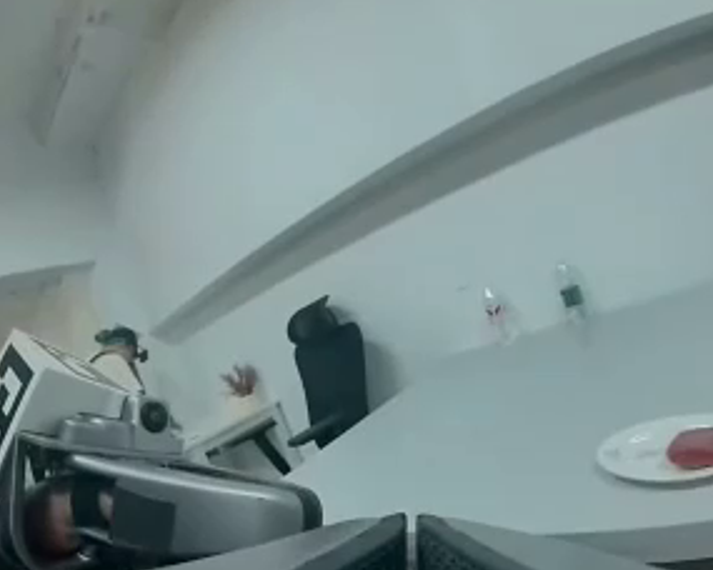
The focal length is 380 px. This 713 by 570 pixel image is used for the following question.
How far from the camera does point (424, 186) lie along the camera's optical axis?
139.2 cm

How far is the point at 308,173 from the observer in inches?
60.75

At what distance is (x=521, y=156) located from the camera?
115.8cm

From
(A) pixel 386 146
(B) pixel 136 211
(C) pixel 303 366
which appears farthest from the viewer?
(B) pixel 136 211

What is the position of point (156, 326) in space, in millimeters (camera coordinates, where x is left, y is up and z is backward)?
(1485, -274, -2685)

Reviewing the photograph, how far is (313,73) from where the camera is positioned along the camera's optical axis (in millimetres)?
1455

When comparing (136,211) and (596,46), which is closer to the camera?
(596,46)

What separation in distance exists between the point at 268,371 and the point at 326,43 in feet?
5.438

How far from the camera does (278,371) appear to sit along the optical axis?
2.081 meters

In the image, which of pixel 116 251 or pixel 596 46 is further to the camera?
pixel 116 251

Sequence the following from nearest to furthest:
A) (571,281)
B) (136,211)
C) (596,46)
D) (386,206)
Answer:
(596,46), (571,281), (386,206), (136,211)

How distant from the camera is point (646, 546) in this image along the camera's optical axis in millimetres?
222

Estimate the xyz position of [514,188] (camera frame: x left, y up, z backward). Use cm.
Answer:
(-51.7, 33.4, -118.9)

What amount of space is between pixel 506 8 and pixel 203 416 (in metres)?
2.995

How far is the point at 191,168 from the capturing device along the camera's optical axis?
2.061 metres

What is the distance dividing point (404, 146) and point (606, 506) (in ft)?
3.961

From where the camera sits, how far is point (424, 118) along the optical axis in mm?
1205

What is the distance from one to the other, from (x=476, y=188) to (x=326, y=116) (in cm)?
64.4

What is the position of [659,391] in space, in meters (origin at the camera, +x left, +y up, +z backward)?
(-0.441, -0.147, -0.430)

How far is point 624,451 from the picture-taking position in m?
0.331

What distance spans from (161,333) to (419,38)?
266.0cm

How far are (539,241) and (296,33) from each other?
128.5 cm

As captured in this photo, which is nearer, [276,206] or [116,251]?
[276,206]
